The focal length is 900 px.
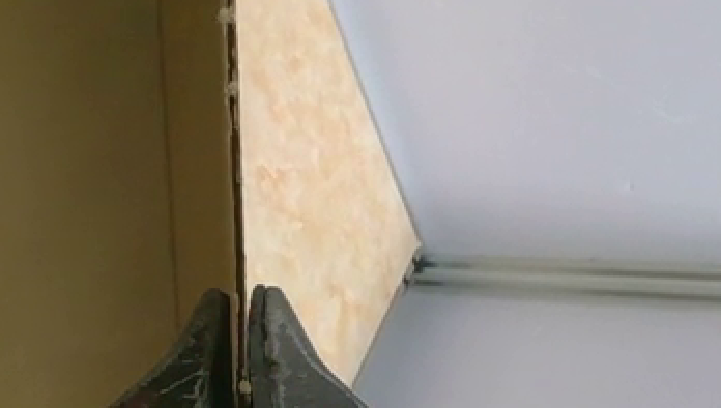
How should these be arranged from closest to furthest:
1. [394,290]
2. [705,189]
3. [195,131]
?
[195,131] → [705,189] → [394,290]

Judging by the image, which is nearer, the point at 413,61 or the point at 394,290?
the point at 413,61

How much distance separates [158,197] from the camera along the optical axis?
38.2 cm

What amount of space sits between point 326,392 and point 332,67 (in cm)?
72.2

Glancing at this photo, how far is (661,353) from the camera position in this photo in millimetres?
860

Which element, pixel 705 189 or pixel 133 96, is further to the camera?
pixel 705 189

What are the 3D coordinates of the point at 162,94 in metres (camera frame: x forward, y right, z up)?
(0.380, -0.086, 0.048)

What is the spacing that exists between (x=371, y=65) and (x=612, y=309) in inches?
13.37

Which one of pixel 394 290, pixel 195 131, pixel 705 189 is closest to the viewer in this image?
pixel 195 131

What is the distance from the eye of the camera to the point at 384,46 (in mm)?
848

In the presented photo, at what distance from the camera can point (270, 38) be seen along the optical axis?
719 mm

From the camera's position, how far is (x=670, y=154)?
821 mm

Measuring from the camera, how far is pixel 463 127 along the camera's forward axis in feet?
2.900

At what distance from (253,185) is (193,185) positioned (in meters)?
0.322

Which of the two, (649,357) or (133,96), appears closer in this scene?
(133,96)

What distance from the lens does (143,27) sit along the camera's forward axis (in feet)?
1.238

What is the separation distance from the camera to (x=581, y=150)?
2.795ft

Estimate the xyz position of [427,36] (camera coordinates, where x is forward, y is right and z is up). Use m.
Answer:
(0.824, 0.059, 0.153)

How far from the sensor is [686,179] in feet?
2.735

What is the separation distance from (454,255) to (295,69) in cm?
34.9

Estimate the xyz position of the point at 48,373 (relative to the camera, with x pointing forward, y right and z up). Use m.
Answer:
(0.382, -0.137, -0.074)

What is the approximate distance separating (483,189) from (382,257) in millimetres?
128

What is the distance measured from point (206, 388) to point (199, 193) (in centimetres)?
28.3
